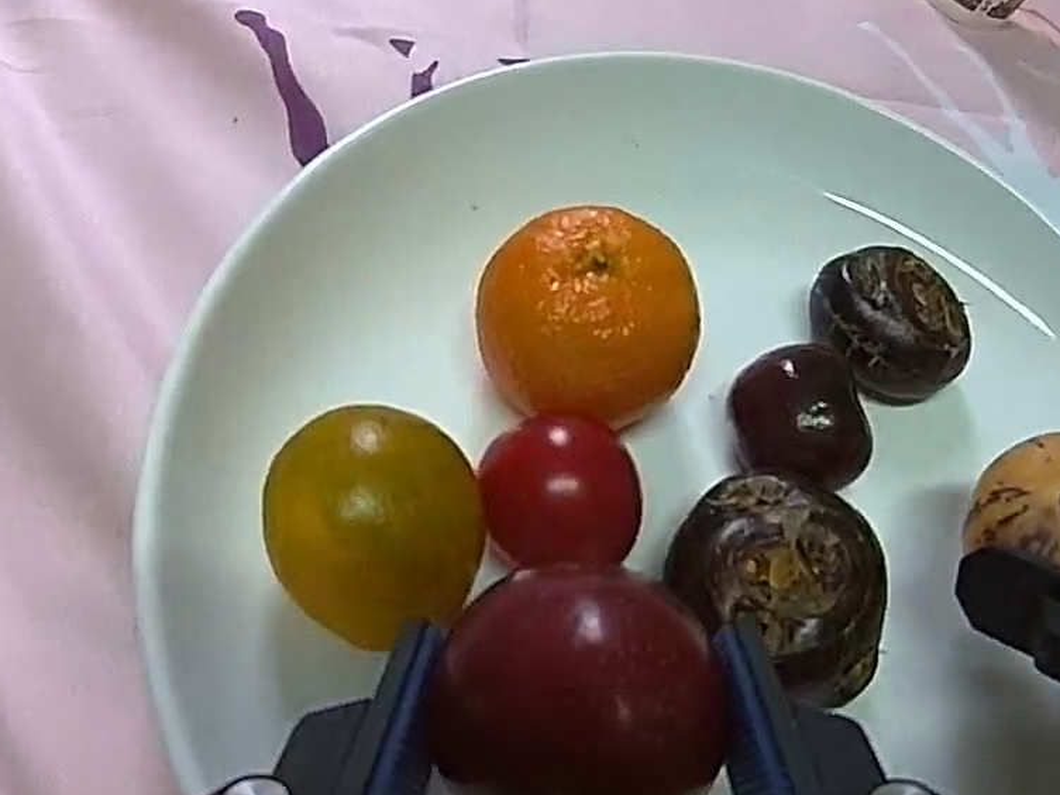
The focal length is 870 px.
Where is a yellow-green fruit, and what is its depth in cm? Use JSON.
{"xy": [370, 523], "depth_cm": 13.4}
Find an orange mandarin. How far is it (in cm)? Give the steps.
Pixel: (585, 315)
Edges: (475, 297), (701, 332)
Apparent size = sqrt((701 - 475)^2 + (332 - 297)^2) = 229 px
True size: about 4.6 cm
Depth = focal length * true size / apparent size = 870 * 4.6 / 229 = 17.5 cm
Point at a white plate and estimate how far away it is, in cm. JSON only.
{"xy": [647, 141], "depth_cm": 21.9}
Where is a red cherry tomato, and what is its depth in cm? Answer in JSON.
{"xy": [557, 489], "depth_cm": 15.2}
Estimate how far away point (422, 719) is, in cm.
10.4
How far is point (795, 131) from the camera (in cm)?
22.7
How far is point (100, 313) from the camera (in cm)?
18.1
